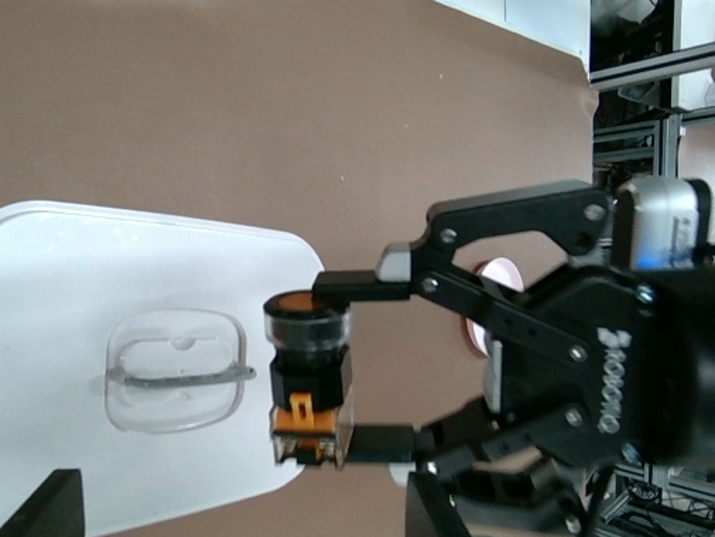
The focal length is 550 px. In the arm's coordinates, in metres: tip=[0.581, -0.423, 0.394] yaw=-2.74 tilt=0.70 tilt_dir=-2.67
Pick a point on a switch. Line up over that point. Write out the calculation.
Switch: pixel (307, 380)
Where the gripper would land: (20, 383)
Offset right in the picture ≈ 0.055 m
Offset up in the picture ≈ 0.024 m
Picture right, in the arm's axes = (cos(yaw), sin(yaw)) = (cos(-2.74), sin(-2.74)) = (-0.920, -0.391)
Picture up, in the arm's axes = (-sin(yaw), cos(yaw)) = (0.391, -0.920)
Move = offset right × picture right + offset up × picture up = 0.055 × (-0.920, -0.391) + 0.024 × (0.391, -0.920) = (-0.041, -0.044) m
Target = tip + move = (0.581, -0.423) + (-0.041, -0.044) = (0.540, -0.467) m
Length of the move = √((-0.041)² + (-0.044)²) = 0.060 m
Lined up already (within 0.02 m)? 0.060 ≥ 0.02, so no
